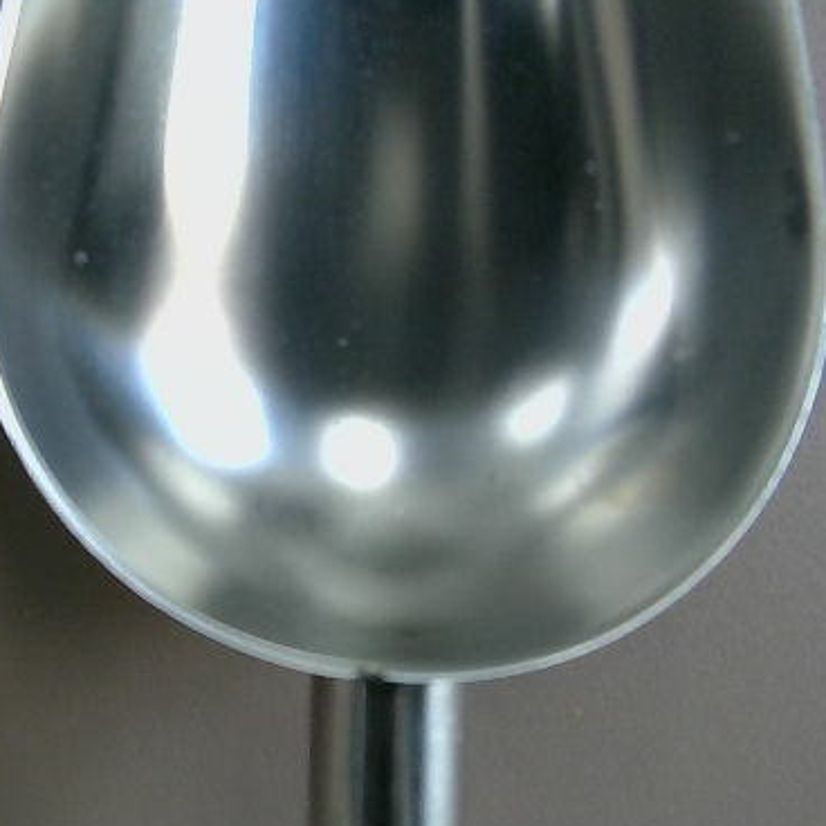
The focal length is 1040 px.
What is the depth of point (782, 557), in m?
0.17
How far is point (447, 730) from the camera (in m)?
0.13
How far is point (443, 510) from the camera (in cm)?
14.0
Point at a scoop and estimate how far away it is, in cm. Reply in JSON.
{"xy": [398, 281], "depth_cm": 14.3}
